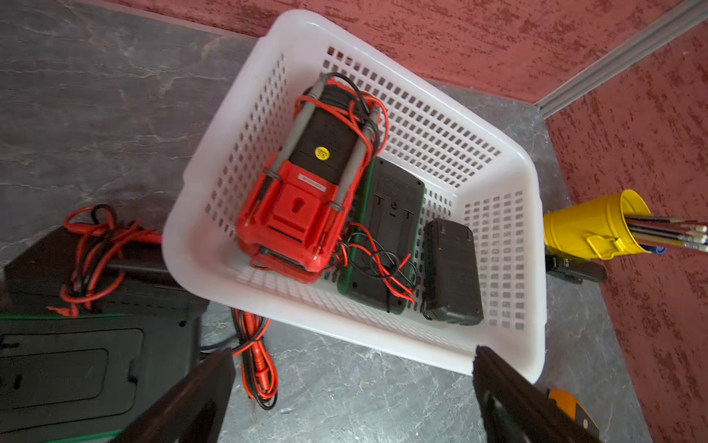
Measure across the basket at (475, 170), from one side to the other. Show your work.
Real size ≈ 26.4 cm
Edge pixels: (340, 338), (420, 79)
Size in the image = sqrt((420 - 340)^2 + (338 - 79)^2) = 271 px
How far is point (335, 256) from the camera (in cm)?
26.5
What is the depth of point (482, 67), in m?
0.486
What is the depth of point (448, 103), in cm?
29.1
